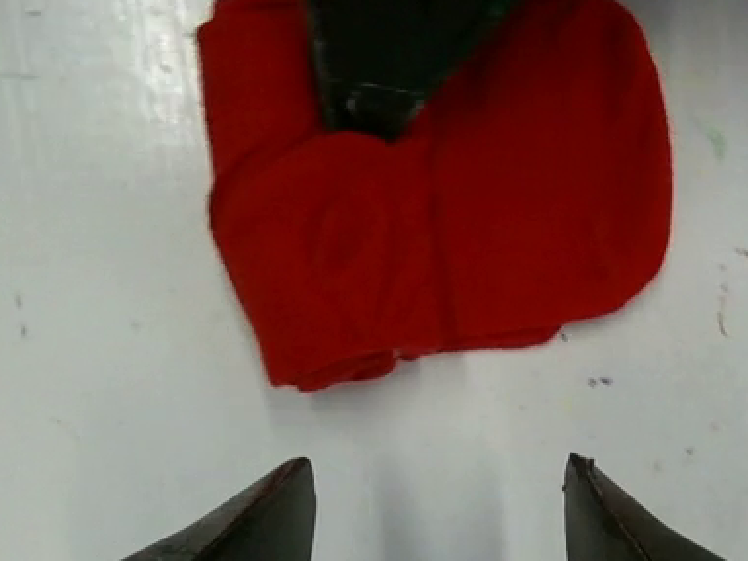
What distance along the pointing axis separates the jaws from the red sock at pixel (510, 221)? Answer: 69 millimeters.
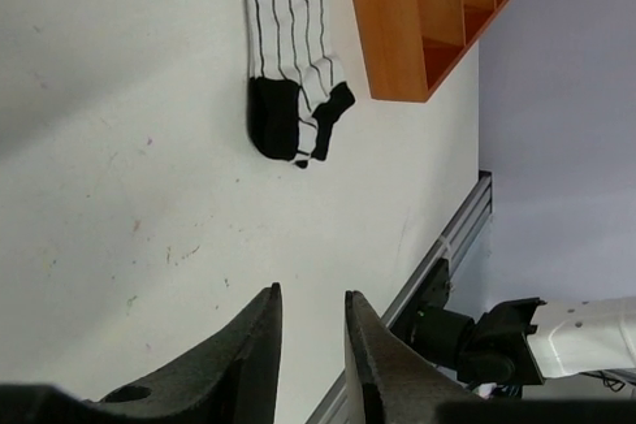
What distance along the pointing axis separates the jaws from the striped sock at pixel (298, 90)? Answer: 186 millimeters.
